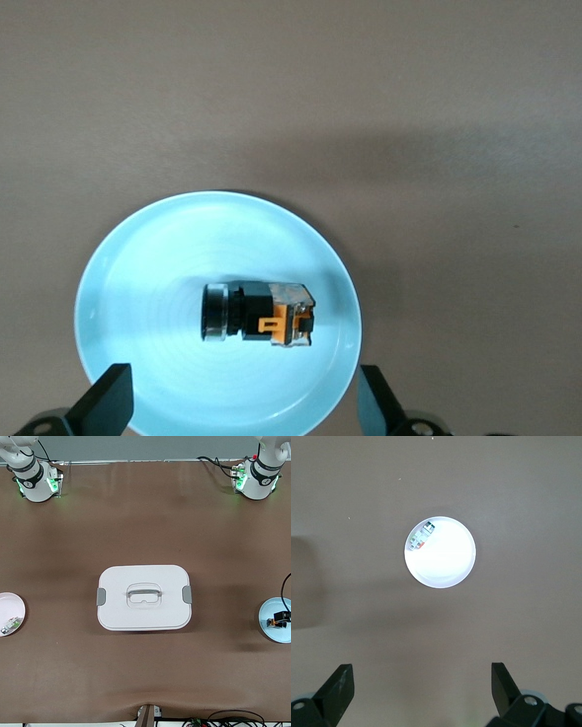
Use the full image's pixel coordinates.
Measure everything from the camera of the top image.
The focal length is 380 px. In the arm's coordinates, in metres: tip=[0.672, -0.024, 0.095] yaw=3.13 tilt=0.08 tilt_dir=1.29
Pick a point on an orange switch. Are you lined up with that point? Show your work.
Orange switch: pixel (268, 316)
Spot straight below the gripper: (253, 331)
Offset right in the picture ≈ 0.009 m
Offset up in the picture ≈ 0.009 m
Picture right, in the arm's axes = (cos(yaw), sin(yaw)) = (cos(3.13), sin(3.13)) = (-1.000, 0.012)
Picture up, in the arm's axes = (-sin(yaw), cos(yaw)) = (-0.012, -1.000)
Move = offset right × picture right + offset up × picture up = 0.009 × (-1.000, 0.012) + 0.009 × (-0.012, -1.000) = (-0.009, -0.009) m
Target = tip + move = (0.672, -0.024) + (-0.009, -0.009) = (0.663, -0.033) m
Distance to move = √((-0.009)² + (-0.009)²) = 0.013 m
Lined up (within 0.02 m)? 0.013 < 0.02, so yes
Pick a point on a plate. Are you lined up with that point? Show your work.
Plate: pixel (157, 276)
Spot straight below the gripper: (253, 331)
Offset right in the picture ≈ -0.065 m
Offset up in the picture ≈ 0.024 m
Picture right, in the arm's axes = (cos(yaw), sin(yaw)) = (cos(3.13), sin(3.13)) = (-1.000, 0.012)
Picture up, in the arm's axes = (-sin(yaw), cos(yaw)) = (-0.012, -1.000)
Move = offset right × picture right + offset up × picture up = -0.065 × (-1.000, 0.012) + 0.024 × (-0.012, -1.000) = (0.065, -0.025) m
Target = tip + move = (0.672, -0.024) + (0.065, -0.025) = (0.737, -0.049) m
Distance to move = √(0.065² + (-0.025)²) = 0.070 m
Lined up (within 0.02 m)? 0.070 ≥ 0.02, so no
